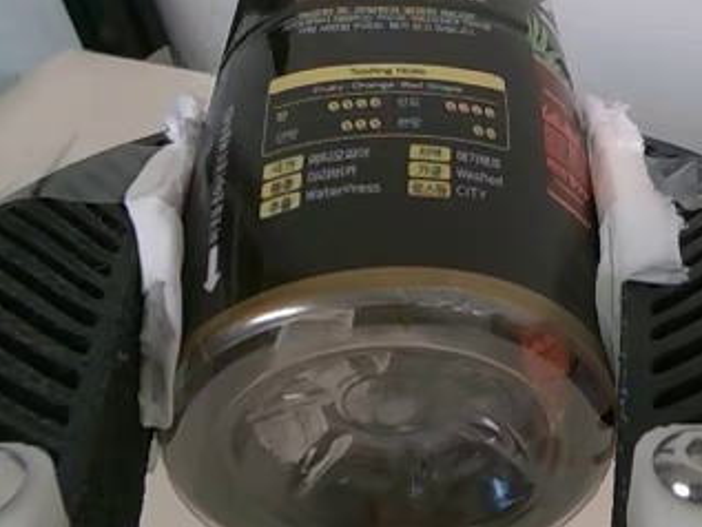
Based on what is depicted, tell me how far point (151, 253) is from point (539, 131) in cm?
4.7

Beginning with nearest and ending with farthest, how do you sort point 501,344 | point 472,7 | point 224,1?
point 501,344 < point 472,7 < point 224,1

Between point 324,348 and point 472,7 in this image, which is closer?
point 324,348

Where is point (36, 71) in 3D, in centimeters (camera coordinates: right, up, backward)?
(-19.5, 12.0, -55.8)

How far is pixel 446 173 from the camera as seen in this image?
0.097 m

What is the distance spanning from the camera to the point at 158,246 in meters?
0.098

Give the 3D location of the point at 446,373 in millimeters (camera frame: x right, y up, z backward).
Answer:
(10, -12, -95)

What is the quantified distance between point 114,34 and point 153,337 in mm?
492

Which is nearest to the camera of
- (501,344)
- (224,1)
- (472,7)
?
(501,344)

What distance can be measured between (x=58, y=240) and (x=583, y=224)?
0.059 metres

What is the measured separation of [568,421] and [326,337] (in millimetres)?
30

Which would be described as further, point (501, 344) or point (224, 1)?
point (224, 1)

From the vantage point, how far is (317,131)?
10.2 centimetres

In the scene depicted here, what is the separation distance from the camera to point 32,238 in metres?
0.097

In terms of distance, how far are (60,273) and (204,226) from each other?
0.017m

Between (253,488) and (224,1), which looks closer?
(253,488)

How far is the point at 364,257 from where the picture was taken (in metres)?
0.091

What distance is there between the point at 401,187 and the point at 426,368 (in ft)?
0.065

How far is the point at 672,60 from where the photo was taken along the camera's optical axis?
0.382m

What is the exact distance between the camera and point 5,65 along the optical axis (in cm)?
71.2

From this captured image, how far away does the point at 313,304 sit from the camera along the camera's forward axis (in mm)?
89

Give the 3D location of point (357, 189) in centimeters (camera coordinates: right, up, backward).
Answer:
(0.1, 0.8, -9.6)

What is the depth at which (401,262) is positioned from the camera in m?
0.090
